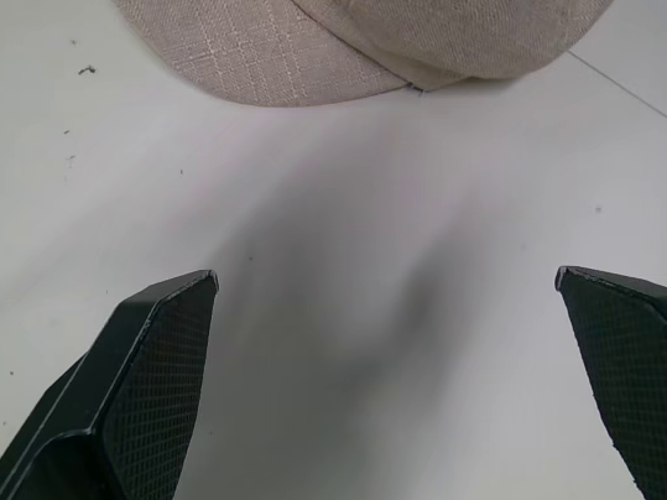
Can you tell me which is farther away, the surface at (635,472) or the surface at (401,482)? The surface at (401,482).
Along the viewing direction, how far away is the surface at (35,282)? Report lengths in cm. 13.6 cm.
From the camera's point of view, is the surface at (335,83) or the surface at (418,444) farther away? The surface at (335,83).
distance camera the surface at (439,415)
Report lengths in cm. 15.9 cm.
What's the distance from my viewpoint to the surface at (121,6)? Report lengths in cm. 17.2 cm.
